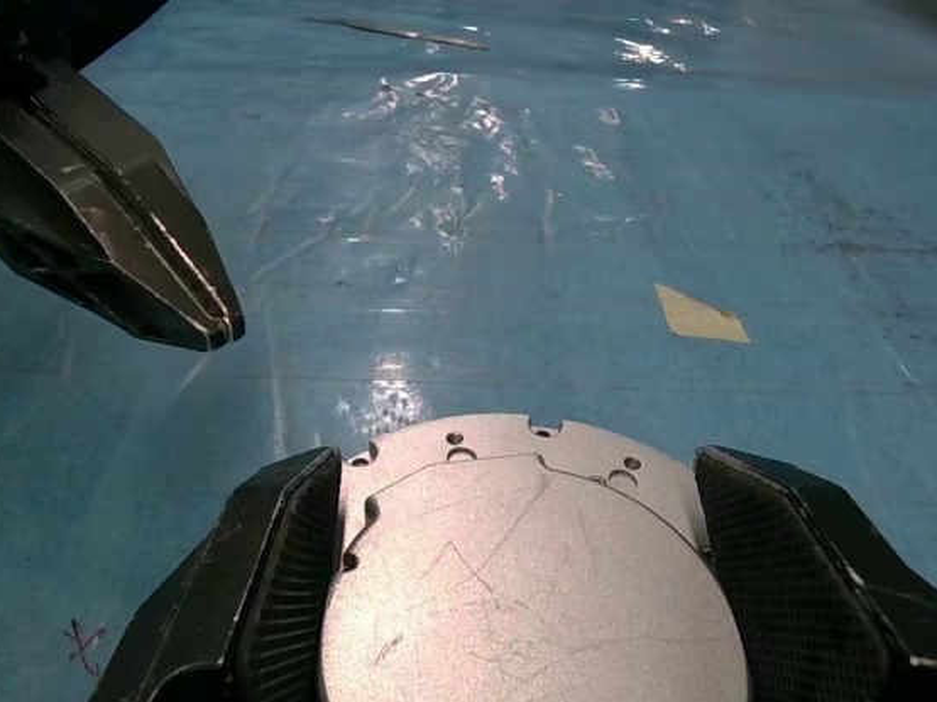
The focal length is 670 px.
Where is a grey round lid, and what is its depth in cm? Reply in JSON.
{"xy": [530, 638], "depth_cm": 8.1}
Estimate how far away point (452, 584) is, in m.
0.09
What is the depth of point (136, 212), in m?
0.11
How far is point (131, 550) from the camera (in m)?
0.15
